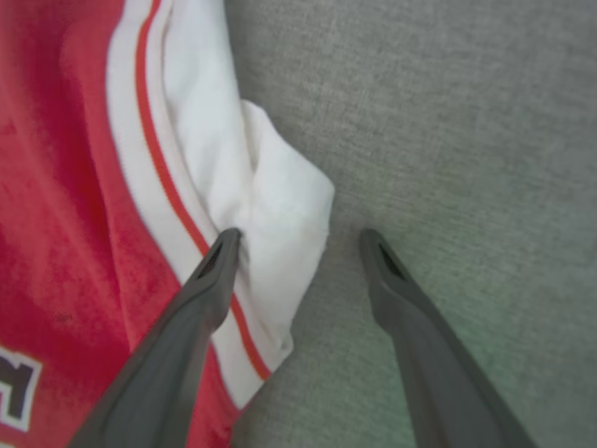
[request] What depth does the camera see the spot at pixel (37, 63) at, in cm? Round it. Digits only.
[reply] 10
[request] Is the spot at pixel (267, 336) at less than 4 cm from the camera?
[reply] no
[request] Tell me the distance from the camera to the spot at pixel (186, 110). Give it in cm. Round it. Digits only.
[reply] 10
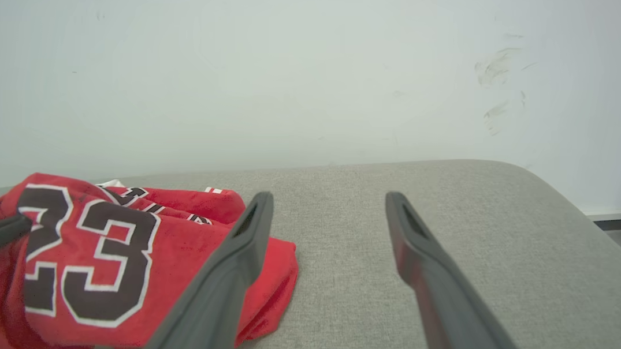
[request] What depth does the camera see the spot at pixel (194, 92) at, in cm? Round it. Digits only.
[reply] 59
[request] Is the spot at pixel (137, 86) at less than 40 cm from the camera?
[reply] no
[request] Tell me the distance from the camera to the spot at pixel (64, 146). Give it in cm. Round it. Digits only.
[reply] 67
